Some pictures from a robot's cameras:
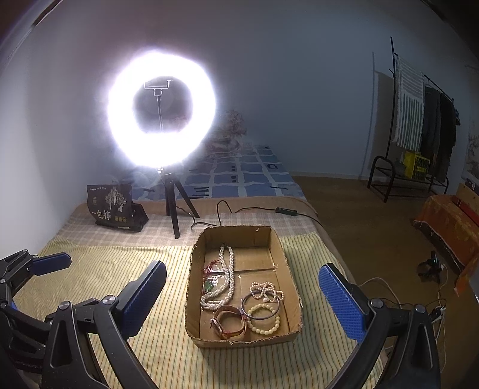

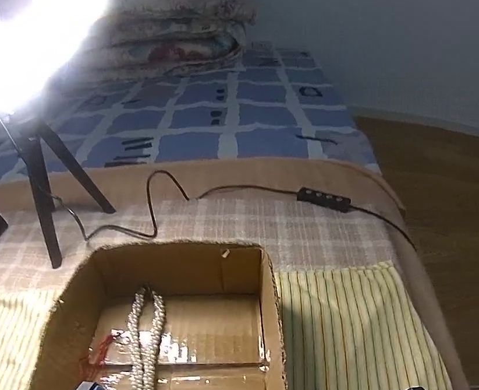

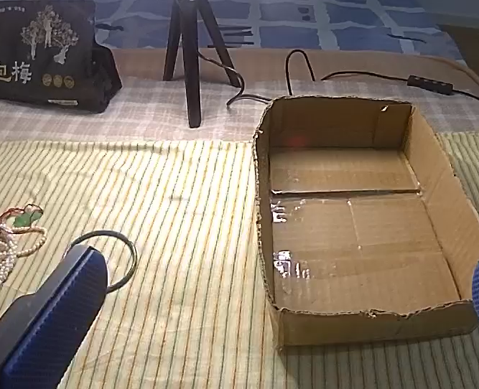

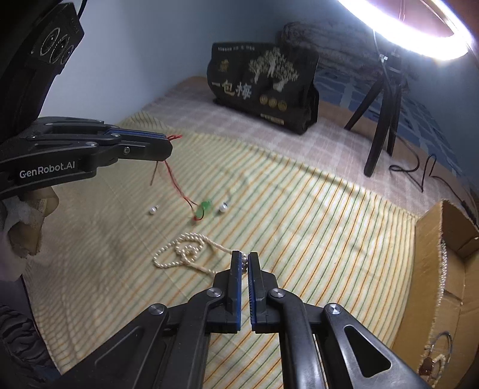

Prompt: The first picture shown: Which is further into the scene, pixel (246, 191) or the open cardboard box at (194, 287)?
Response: Pixel (246, 191), by depth.

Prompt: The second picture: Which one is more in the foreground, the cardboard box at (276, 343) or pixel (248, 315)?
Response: Looks like the cardboard box at (276, 343).

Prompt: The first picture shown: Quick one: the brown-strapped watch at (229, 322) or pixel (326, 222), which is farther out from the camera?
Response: Pixel (326, 222) is the more distant one.

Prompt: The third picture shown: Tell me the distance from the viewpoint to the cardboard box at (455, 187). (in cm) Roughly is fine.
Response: 36 centimeters or so.

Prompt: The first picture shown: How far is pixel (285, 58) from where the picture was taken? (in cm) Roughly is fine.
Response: Somewhere near 124 centimeters.

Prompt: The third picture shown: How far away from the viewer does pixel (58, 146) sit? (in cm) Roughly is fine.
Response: 51 centimeters from the camera.

